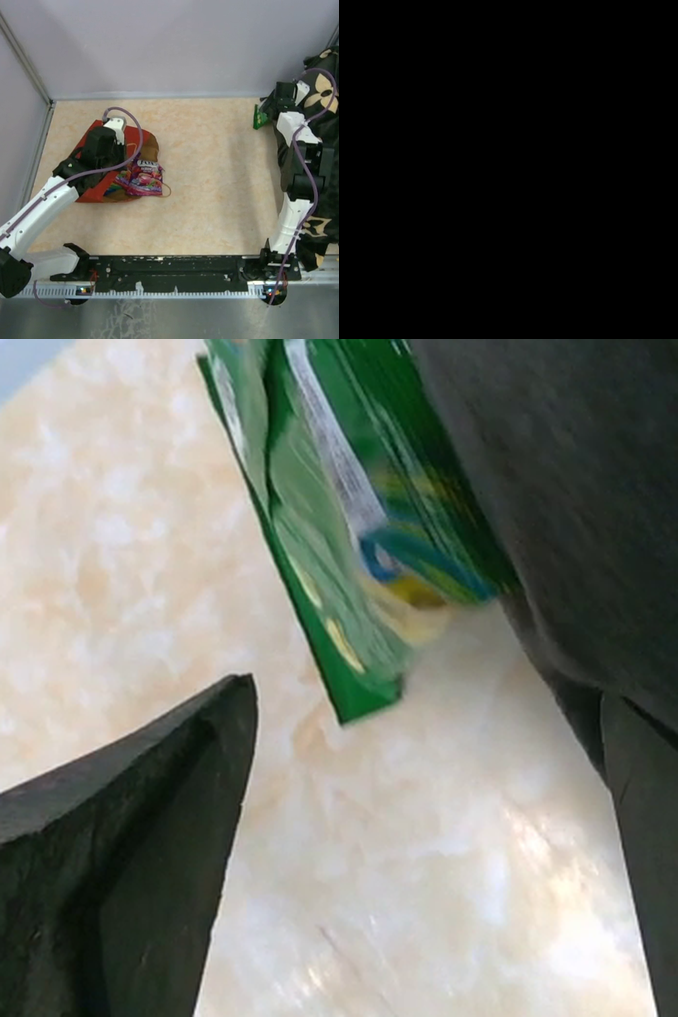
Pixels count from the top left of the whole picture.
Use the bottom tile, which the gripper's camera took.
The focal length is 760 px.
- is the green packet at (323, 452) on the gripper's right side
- no
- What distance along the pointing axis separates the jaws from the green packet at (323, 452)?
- It's 2.6 centimeters.
